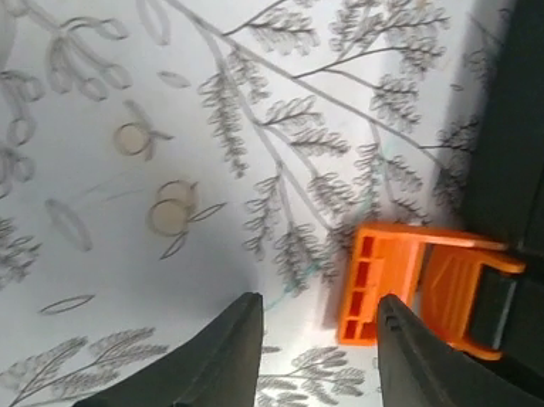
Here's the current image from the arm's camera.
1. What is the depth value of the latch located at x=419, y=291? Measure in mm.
The camera is separated from the latch located at x=419, y=291 by 170 millimeters.
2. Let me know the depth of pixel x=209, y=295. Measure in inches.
From the lens, pixel x=209, y=295 is about 6 inches away.
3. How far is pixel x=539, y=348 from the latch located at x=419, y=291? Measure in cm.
The vector from pixel x=539, y=348 to the latch located at x=419, y=291 has a length of 4 centimeters.
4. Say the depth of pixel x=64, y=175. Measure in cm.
The camera is separated from pixel x=64, y=175 by 12 centimeters.
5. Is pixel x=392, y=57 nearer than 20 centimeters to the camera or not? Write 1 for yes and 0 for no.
1
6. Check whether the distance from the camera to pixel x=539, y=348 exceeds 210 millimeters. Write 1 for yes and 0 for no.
0
